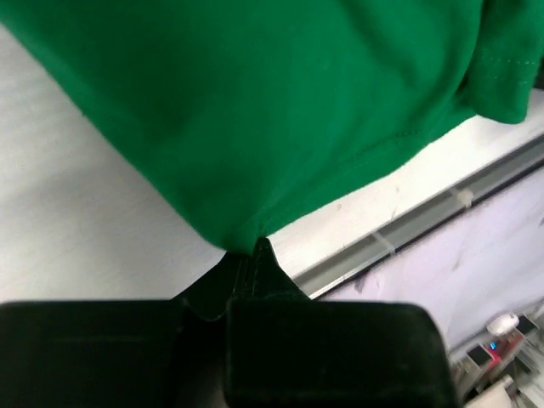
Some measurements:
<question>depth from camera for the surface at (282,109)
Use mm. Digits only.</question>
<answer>111</answer>
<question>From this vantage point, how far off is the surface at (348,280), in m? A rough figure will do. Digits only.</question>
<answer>0.21</answer>
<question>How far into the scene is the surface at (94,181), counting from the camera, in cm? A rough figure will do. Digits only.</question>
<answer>10</answer>
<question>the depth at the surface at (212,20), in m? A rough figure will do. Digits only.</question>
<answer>0.09</answer>
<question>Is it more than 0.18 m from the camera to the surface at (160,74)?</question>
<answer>no</answer>
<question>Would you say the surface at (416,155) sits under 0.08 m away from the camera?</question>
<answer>no</answer>
